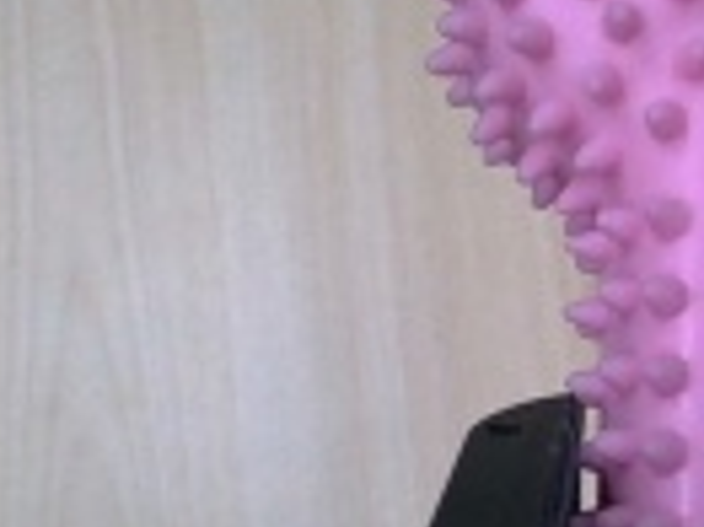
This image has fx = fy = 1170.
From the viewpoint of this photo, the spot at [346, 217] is 11.9 in away.
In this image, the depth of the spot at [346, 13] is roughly 12.6 in.
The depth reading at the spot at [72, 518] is 11.6 in.
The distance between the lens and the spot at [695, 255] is 3.0 in.
